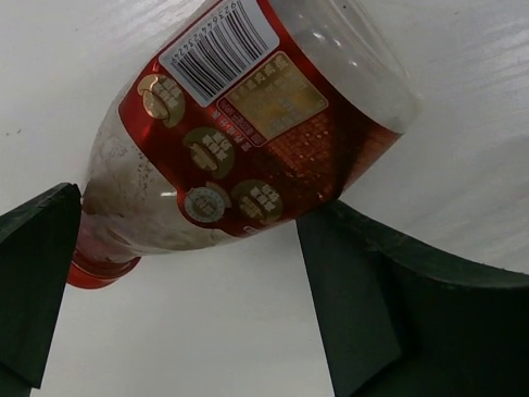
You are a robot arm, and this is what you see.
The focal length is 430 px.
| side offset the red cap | Left: 38 mm |
